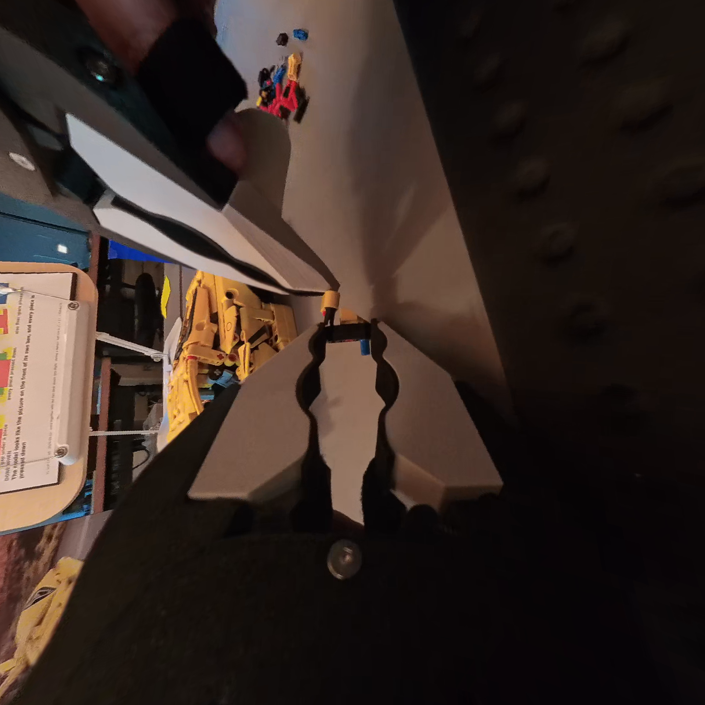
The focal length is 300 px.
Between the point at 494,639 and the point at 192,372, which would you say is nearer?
the point at 494,639

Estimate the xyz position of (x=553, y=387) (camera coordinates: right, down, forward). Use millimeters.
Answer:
(54, 9, 80)

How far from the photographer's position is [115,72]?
0.073m

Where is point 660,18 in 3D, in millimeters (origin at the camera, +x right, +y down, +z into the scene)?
(69, -75, 66)

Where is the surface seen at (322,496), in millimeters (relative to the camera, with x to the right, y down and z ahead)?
(-18, 86, 177)

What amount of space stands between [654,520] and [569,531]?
0.023 metres

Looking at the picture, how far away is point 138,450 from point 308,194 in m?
2.307

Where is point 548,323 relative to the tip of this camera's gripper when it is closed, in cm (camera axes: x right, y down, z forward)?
(5.3, 0.6, -7.2)

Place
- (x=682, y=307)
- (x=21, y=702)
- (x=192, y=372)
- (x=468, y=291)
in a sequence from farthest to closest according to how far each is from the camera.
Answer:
(x=192, y=372)
(x=468, y=291)
(x=682, y=307)
(x=21, y=702)

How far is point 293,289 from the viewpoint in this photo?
0.136 meters

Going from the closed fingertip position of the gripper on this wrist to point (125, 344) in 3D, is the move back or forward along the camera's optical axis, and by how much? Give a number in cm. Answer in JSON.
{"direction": "forward", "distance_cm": 34.3}

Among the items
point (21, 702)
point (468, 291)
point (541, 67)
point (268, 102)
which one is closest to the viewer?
point (21, 702)

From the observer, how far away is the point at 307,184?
21.9cm

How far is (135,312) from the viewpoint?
7.307ft

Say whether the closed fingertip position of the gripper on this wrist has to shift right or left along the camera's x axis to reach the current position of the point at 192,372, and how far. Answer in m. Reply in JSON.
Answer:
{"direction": "left", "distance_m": 0.101}

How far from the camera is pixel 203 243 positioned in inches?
5.04

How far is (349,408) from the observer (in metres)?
0.170

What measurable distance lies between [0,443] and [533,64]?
57.3 centimetres

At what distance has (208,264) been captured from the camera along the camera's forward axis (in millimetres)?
136

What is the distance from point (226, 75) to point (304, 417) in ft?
0.357

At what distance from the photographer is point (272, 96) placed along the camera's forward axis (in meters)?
0.261

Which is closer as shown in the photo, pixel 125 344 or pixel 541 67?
pixel 541 67

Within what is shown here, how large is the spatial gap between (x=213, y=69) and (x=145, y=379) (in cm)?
279.4

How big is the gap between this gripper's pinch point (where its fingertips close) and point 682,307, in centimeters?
11.4

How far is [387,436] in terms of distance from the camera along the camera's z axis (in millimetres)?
76

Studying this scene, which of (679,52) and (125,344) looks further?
(125,344)

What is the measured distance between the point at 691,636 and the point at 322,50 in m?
0.324
